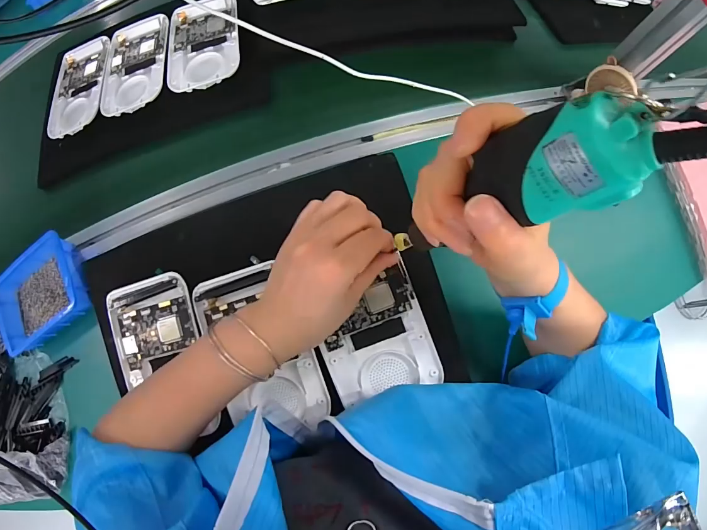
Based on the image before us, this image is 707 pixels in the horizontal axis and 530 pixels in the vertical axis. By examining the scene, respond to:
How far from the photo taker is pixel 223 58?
1.331 feet

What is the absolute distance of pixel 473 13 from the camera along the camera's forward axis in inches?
15.69

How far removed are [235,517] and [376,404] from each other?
0.135m

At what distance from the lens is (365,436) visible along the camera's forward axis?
0.767ft

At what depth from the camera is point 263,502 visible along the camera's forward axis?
0.610ft

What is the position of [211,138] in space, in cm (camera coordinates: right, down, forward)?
(-16.7, -14.6, 41.2)

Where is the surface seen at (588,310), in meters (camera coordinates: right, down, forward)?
(0.197, 0.038, 0.281)

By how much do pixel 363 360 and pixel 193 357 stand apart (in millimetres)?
153

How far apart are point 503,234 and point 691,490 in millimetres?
218

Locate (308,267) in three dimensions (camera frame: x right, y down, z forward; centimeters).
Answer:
(-3.0, 0.2, 26.0)

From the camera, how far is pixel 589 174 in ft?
0.380

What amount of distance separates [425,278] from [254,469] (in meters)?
0.227

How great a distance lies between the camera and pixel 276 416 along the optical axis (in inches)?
11.19

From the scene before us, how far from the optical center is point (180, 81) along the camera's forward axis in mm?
401

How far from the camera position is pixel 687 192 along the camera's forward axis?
0.398 m

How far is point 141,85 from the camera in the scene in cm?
40.2
